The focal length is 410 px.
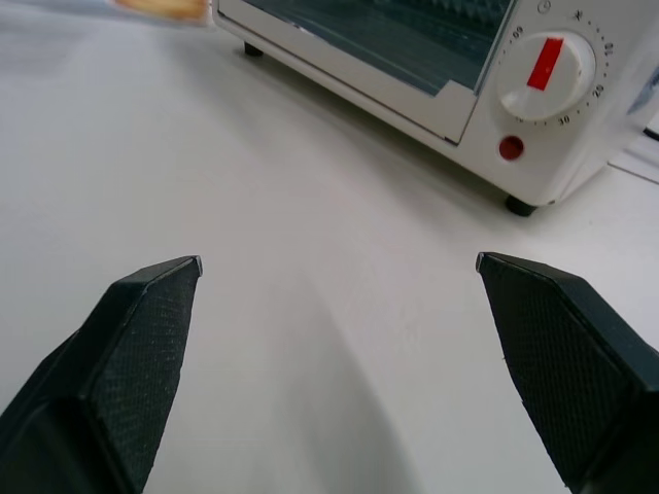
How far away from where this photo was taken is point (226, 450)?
11.3cm

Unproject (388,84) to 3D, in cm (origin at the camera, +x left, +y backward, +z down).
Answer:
(-4.3, -26.8, -10.6)

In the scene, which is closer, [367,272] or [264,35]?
[367,272]

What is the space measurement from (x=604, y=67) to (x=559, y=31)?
0.087 ft

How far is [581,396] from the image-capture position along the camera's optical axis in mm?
65

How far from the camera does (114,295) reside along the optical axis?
0.235ft

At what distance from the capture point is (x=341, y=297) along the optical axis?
0.171 metres

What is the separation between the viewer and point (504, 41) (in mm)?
206

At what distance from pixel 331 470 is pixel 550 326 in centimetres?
7.7

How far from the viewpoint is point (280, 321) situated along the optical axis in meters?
0.156

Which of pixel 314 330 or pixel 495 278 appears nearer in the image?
pixel 495 278

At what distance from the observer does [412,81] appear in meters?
0.255

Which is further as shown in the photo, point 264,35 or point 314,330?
point 264,35

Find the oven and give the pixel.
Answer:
(432, 62)

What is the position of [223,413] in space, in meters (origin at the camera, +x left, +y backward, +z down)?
(0.030, -0.122, 0.051)

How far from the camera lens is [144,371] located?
70 mm

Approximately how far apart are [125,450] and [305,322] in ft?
0.321

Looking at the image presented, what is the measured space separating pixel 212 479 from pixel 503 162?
208 millimetres
